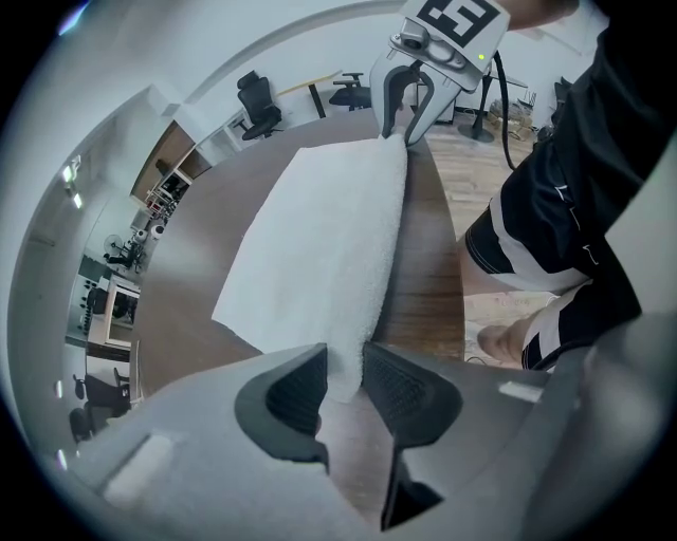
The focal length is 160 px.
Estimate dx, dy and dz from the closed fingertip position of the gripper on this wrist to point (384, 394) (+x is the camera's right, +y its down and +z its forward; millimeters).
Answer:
(18, 23, -32)

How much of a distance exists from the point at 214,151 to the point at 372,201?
141.27 inches

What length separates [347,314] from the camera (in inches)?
4.71

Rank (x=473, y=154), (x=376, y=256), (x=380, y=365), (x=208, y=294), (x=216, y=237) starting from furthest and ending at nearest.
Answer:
1. (x=473, y=154)
2. (x=216, y=237)
3. (x=208, y=294)
4. (x=376, y=256)
5. (x=380, y=365)

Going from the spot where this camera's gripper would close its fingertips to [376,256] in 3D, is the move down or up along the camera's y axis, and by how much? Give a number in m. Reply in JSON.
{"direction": "up", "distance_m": 0.061}

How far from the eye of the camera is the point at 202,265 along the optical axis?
219 mm

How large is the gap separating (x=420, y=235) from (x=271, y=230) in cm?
17.2

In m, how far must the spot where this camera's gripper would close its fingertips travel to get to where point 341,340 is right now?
0.009

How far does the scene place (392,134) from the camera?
0.175 meters

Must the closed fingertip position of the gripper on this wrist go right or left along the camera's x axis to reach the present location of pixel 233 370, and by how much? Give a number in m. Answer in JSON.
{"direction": "left", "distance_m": 0.055}

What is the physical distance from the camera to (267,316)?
0.491ft

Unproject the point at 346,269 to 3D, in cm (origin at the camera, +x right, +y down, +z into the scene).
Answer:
(0.4, 0.3, 13.2)

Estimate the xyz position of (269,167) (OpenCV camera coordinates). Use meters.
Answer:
(-0.142, -0.194, 0.270)

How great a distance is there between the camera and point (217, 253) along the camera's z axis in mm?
217

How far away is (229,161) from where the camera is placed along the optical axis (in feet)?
1.276

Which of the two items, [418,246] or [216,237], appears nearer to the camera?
[418,246]

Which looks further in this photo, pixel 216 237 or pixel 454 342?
pixel 216 237

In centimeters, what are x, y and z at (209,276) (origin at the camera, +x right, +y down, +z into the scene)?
(-19.9, 1.6, 20.3)

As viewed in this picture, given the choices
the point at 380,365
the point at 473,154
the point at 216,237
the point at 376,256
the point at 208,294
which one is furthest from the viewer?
the point at 473,154

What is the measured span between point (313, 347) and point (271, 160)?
355 mm

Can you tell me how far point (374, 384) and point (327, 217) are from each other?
0.157 metres

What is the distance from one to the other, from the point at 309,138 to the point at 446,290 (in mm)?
356

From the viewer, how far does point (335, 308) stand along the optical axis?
124mm

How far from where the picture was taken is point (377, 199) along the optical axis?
0.478 feet

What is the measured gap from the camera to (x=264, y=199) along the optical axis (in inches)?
8.97

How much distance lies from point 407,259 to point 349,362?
0.096 metres

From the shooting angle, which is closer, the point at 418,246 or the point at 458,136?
the point at 418,246
